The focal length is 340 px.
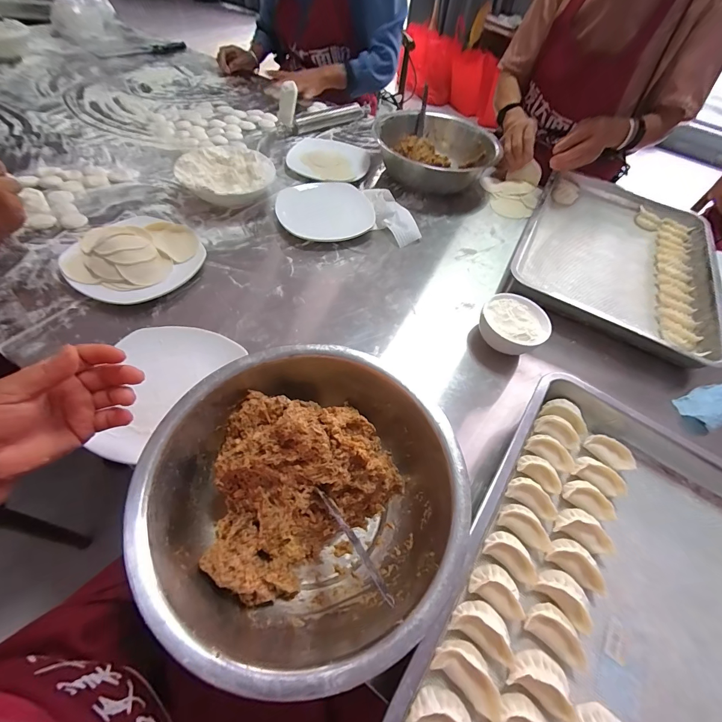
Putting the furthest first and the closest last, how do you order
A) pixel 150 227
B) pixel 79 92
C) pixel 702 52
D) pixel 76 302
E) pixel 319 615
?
pixel 79 92, pixel 702 52, pixel 150 227, pixel 76 302, pixel 319 615

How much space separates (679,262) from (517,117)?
45.2cm

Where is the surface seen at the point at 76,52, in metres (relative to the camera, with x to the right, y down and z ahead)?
(-0.715, -0.774, 0.853)

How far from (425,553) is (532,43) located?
104.7cm

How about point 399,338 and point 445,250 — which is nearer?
point 399,338

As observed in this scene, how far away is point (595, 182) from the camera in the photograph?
78.9 cm

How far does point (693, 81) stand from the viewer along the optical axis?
0.660 meters

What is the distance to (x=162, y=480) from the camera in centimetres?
29.4

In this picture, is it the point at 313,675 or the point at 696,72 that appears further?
the point at 696,72

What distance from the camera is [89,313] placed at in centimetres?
45.8

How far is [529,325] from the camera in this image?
48.8 cm

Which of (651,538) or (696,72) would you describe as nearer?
(651,538)

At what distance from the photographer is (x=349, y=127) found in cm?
89.6

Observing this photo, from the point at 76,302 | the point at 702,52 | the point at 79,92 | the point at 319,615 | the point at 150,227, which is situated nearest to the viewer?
the point at 319,615

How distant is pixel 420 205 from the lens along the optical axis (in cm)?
71.8

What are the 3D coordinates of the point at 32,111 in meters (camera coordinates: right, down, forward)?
(-0.656, -0.499, 0.678)

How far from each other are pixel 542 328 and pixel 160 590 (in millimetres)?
513

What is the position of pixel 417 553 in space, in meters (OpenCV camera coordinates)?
(0.052, 0.174, 0.308)

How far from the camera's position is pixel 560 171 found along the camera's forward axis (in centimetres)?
72.1

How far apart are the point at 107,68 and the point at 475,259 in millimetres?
1017

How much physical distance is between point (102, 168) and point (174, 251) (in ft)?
0.898

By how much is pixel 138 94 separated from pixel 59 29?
32.5 cm

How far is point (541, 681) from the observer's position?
27.9 cm
